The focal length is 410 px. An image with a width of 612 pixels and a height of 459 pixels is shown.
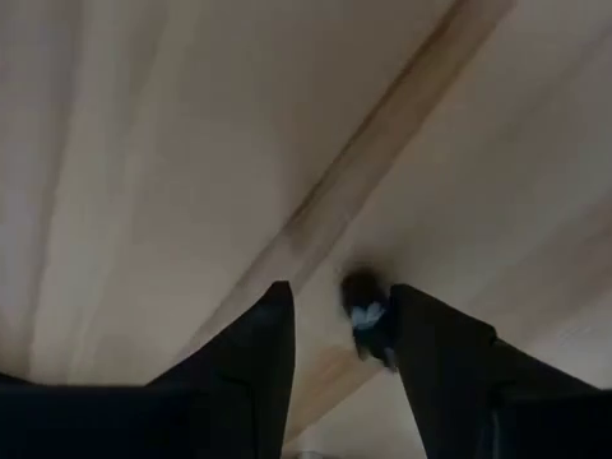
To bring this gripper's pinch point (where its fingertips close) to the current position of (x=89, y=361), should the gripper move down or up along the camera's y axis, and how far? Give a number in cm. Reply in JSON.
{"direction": "down", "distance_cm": 3.2}

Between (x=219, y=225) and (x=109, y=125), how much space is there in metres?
0.036

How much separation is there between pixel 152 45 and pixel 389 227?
2.66 inches

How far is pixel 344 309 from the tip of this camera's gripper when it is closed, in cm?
1.8

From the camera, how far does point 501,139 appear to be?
87 millimetres

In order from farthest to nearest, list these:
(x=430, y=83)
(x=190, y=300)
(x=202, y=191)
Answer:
(x=190, y=300), (x=202, y=191), (x=430, y=83)

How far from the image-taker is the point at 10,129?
10.1cm

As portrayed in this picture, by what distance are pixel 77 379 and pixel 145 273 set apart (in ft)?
0.275

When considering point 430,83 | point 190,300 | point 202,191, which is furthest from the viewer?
point 190,300

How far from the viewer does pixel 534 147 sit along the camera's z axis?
0.087 m

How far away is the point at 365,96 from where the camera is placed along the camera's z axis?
0.085m

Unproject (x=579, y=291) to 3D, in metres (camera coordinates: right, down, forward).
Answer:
(0.075, 0.017, 0.111)

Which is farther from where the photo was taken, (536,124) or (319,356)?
(319,356)

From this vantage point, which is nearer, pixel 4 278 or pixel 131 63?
pixel 131 63

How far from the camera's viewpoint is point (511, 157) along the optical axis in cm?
8.9

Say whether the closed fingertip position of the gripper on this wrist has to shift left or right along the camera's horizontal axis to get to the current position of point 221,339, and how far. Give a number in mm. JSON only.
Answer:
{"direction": "left", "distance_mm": 27}

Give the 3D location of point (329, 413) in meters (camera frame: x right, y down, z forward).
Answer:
(0.010, 0.076, 0.168)

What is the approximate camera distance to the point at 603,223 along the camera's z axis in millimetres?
97

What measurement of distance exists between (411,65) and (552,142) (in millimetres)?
35

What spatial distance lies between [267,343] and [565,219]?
0.253 ft

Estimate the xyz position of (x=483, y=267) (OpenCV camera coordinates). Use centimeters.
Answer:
(4.8, 1.0, 10.9)

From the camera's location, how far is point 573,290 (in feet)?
0.363

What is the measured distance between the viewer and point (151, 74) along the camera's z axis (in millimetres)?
88

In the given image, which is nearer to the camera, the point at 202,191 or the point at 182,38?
the point at 182,38

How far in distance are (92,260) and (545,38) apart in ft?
0.422

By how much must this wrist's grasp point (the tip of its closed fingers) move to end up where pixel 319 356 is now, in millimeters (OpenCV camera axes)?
(-8, 24, 35)

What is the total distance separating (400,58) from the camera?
0.079 m
